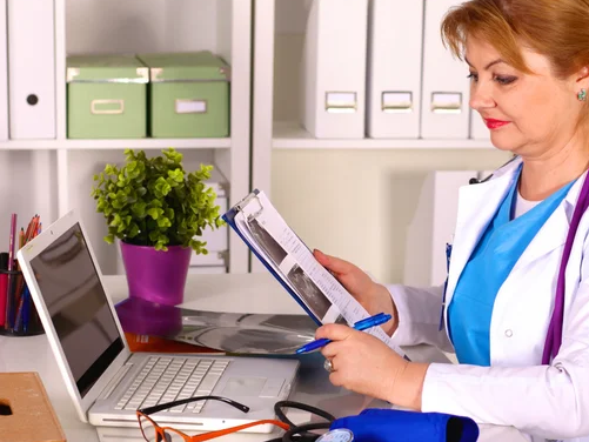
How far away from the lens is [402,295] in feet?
5.62

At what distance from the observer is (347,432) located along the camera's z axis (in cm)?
113

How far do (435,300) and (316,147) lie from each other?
1018 mm

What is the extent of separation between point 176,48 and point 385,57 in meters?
0.69

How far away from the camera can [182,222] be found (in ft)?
5.80

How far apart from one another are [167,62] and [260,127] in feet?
1.00

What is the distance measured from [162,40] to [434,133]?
2.86 ft

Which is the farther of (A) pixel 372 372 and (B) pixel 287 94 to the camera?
(B) pixel 287 94

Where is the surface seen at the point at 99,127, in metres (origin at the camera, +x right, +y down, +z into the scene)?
(-0.51, -0.25, 2.61)

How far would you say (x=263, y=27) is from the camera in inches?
103

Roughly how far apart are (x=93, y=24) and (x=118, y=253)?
678 mm

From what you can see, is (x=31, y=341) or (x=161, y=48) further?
(x=161, y=48)

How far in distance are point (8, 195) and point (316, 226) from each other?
0.94 m

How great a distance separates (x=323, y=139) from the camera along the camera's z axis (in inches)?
106

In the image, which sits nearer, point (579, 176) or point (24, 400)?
point (24, 400)

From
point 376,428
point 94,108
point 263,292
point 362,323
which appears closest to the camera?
point 376,428

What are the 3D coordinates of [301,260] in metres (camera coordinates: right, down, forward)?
(0.01, 0.06, 1.41)

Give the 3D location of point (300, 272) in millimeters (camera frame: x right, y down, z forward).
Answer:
(8, 72, 1390)

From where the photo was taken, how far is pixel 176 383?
53.4 inches

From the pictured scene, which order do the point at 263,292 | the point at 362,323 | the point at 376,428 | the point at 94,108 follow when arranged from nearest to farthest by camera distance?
1. the point at 376,428
2. the point at 362,323
3. the point at 263,292
4. the point at 94,108

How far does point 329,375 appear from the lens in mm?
1395

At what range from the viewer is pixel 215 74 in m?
2.63

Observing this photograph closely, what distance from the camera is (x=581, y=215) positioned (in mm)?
1442
